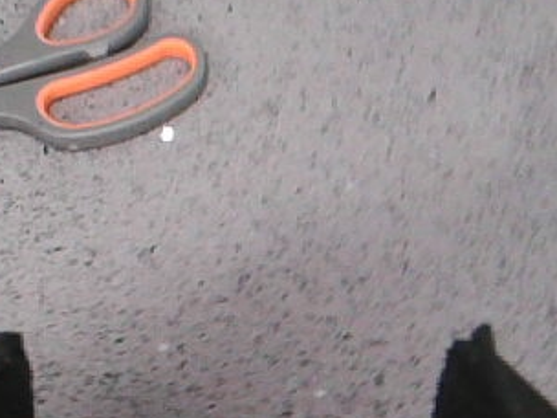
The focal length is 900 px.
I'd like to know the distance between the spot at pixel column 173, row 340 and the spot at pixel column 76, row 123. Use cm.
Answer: 9.3 centimeters.
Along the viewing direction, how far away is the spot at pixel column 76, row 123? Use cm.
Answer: 34.4 centimeters.
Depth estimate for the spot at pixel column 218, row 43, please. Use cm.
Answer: 36.4 centimeters.
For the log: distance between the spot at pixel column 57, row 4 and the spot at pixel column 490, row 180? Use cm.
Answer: 18.4 centimeters.
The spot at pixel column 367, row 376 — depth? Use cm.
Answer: 31.6 centimeters.
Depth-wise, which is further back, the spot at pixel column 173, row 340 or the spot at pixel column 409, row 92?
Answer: The spot at pixel column 409, row 92.
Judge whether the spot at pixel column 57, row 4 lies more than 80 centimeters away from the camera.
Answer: No.
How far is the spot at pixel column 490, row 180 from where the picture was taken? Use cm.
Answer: 35.0 centimeters.
